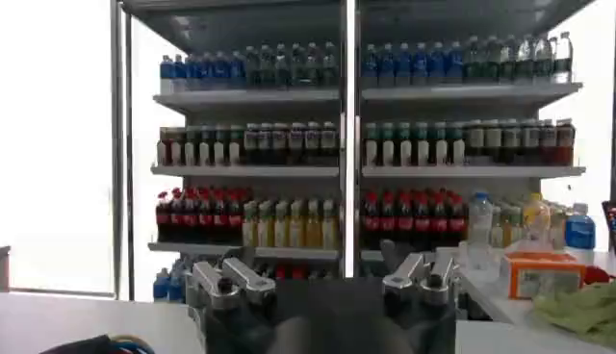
Input: For this photo, is the spot at pixel (184, 99) or the spot at pixel (543, 143) closer to the camera?
Output: the spot at pixel (543, 143)
Input: What is the depth value of the spot at pixel (547, 154)? In centimeters, please.
Output: approx. 132 centimeters
Input: Distance of the spot at pixel (496, 112) from the lens? In centimeters, please.
Output: approx. 158 centimeters
Input: what depth is the spot at pixel (441, 124) at
In centimeters, please.
Output: approx. 136 centimeters
Input: What distance is the spot at pixel (295, 211) from the camera at? In centimeters, please.
Output: approx. 142 centimeters
Input: i need the depth for the spot at pixel (353, 152)
In centimeters, please.
Output: approx. 126 centimeters
